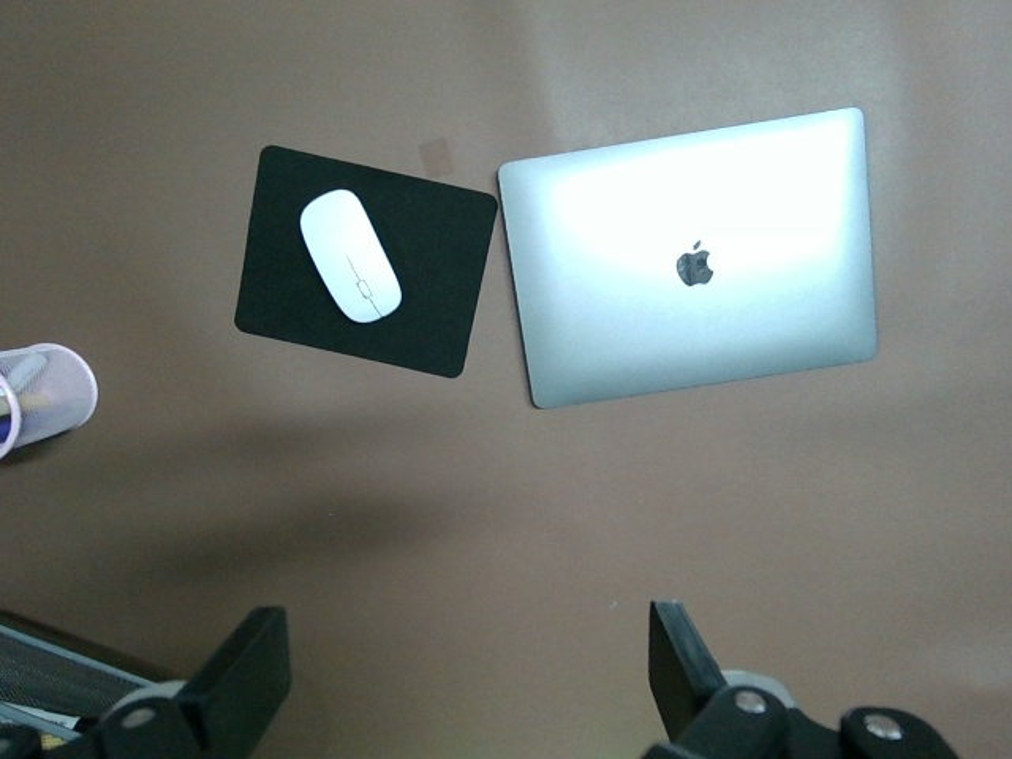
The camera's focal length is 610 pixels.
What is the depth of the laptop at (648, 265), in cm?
51.6
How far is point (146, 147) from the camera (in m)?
0.514
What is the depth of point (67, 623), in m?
0.590
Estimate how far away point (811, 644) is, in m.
0.582
